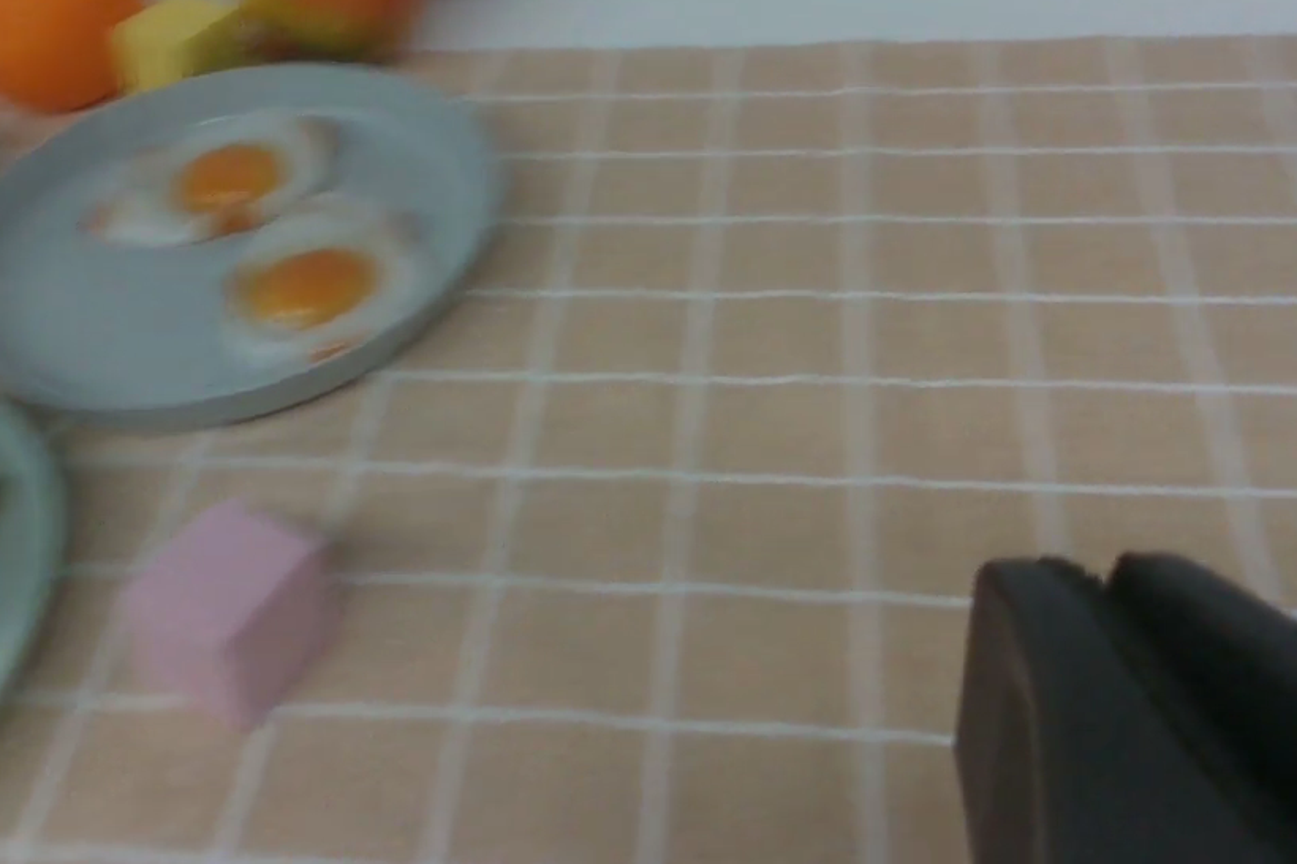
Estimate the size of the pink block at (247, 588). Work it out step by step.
Real size ≈ 4.9 cm
Opposite edges: (168, 685), (296, 531)
Size in pixels = √((296 − 168)² + (685 − 531)²) = 200 px
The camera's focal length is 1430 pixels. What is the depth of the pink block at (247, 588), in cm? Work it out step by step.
Distance from the camera = focal length × real size / size in pixels = 1430 × 4.9 / 200 = 35.0 cm
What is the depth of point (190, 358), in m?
0.449
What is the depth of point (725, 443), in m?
0.405
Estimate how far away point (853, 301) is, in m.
0.447
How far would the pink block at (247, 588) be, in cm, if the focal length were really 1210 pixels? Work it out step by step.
Distance from the camera = focal length × real size / size in pixels = 1210 × 4.9 / 200 = 29.6 cm
